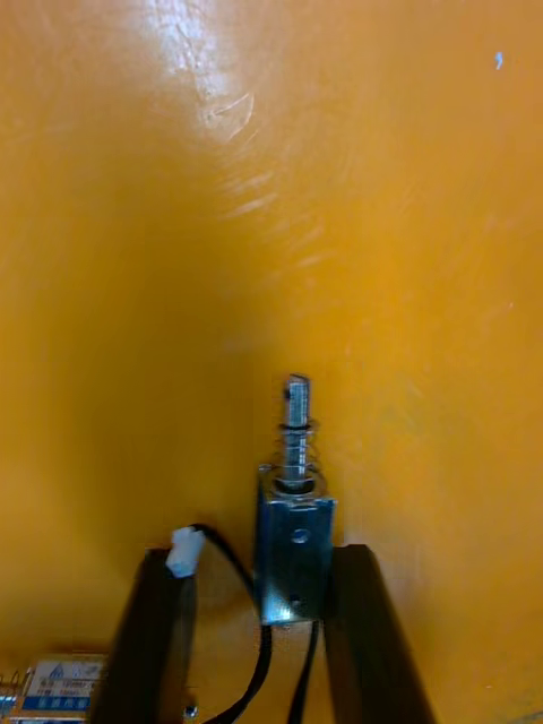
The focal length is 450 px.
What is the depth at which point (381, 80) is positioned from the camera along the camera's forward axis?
77 millimetres

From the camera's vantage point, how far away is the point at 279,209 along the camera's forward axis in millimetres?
82

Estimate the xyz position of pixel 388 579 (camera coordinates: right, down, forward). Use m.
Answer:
(0.033, 0.060, 0.115)

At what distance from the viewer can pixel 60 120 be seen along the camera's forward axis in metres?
0.072

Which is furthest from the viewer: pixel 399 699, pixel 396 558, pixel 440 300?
pixel 396 558

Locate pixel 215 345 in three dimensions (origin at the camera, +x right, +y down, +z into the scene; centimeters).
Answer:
(-0.9, -0.1, 8.8)

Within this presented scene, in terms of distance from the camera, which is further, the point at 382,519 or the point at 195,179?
the point at 382,519

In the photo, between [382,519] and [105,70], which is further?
[382,519]

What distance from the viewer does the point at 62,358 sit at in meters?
0.084

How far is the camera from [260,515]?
9.2 cm

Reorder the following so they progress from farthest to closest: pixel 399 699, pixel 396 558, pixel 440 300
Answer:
pixel 396 558 → pixel 440 300 → pixel 399 699

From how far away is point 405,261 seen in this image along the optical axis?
0.088 m

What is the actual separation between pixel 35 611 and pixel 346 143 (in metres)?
0.121

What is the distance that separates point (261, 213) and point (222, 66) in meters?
0.024

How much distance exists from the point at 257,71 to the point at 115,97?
0.024 metres

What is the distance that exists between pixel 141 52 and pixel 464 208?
0.211 ft

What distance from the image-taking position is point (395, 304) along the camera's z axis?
91 millimetres

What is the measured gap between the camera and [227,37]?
0.235ft

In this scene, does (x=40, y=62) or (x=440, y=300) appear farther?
(x=440, y=300)

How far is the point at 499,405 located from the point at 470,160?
0.180 ft

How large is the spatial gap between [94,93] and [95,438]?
6.3cm

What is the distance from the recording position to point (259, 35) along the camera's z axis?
7.2 centimetres

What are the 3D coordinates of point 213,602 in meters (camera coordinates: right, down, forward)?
(-0.012, 0.062, 0.109)
